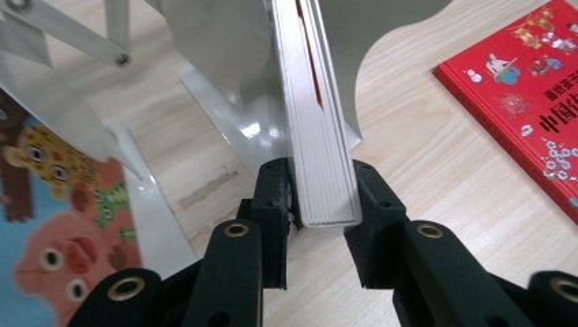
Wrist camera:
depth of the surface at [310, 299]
~18.6 centimeters
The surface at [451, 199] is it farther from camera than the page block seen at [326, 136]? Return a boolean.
true
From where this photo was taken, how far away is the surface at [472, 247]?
~20.6 centimeters
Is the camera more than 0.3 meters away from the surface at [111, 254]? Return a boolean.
false
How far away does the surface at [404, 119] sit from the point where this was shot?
~24.1 centimeters
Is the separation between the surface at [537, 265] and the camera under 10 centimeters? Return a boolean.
false
